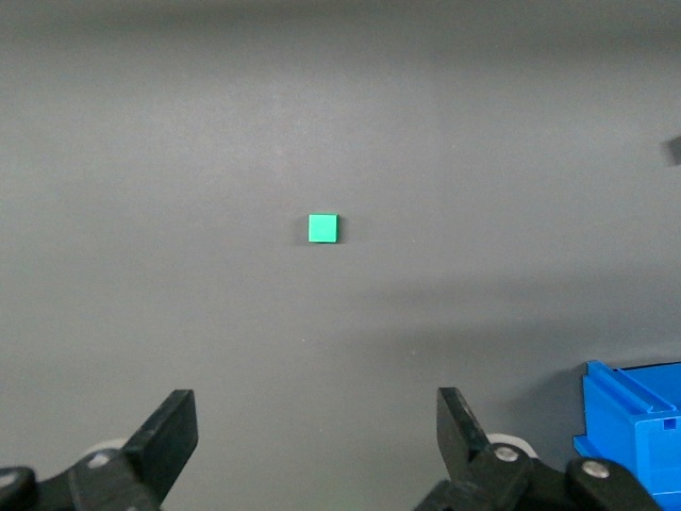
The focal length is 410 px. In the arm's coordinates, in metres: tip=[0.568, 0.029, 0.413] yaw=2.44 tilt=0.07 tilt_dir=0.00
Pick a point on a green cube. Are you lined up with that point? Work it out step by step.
Green cube: at (322, 227)
Going straight down, the gripper lands at: (352, 265)
Offset right in the image ~ -0.036 m
Offset up in the image ~ 0.056 m
Image right, in the arm's axes = (cos(yaw), sin(yaw)) = (cos(2.44), sin(2.44)) = (-0.764, 0.645)
Image up, in the arm's axes = (-sin(yaw), cos(yaw)) = (-0.645, -0.764)
Move = offset right * image right + offset up * image up = -0.036 * (-0.764, 0.645) + 0.056 * (-0.645, -0.764) = (-0.009, -0.066) m
Goal = tip + move = (0.568, 0.029) + (-0.009, -0.066) = (0.559, -0.037) m
Distance to move = sqrt((-0.009)**2 + (-0.066)**2) = 0.067 m
Lined up (within 0.02 m)? 0.067 >= 0.02, so no
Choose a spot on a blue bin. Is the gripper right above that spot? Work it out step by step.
Blue bin: at (633, 431)
Going straight down, the gripper lands at: (352, 265)
Offset right in the image ~ 0.309 m
Offset up in the image ~ -0.169 m
Image right, in the arm's axes = (cos(yaw), sin(yaw)) = (cos(2.44), sin(2.44)) = (-0.764, 0.645)
Image up, in the arm's axes = (-sin(yaw), cos(yaw)) = (-0.645, -0.764)
Move = offset right * image right + offset up * image up = 0.309 * (-0.764, 0.645) + (-0.169) * (-0.645, -0.764) = (-0.127, 0.328) m
Goal = tip + move = (0.568, 0.029) + (-0.127, 0.328) = (0.441, 0.357) m
Distance to move = sqrt((-0.127)**2 + 0.328**2) = 0.352 m
Lined up (within 0.02 m)? 0.352 >= 0.02, so no
